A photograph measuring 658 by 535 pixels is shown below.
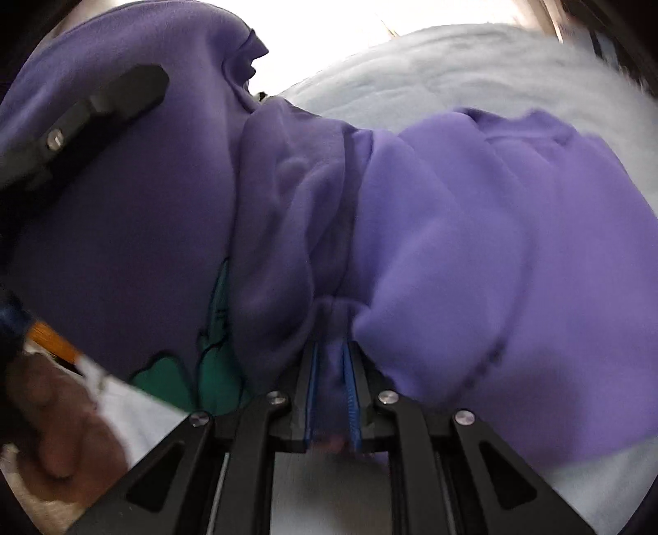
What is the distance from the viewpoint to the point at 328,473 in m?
0.117

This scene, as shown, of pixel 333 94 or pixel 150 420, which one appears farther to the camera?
pixel 333 94

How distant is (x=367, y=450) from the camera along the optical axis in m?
0.063

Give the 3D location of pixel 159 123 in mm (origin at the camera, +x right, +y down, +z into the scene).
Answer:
(-62, -58, 61)

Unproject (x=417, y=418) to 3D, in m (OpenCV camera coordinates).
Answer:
(0.026, 0.040, 0.064)

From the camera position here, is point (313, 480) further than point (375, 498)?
Yes

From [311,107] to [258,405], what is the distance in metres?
0.647

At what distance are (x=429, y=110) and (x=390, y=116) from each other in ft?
0.192

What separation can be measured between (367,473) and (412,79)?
55.2cm

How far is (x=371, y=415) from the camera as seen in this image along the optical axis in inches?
2.76

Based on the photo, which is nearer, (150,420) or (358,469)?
(358,469)

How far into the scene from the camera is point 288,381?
0.281 ft

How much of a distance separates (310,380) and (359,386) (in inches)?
0.69

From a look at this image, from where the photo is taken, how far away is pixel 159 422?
0.223 meters

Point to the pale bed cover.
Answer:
[432,62]

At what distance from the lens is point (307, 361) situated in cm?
9.4

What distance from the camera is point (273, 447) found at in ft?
0.205

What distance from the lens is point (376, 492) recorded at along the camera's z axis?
97mm
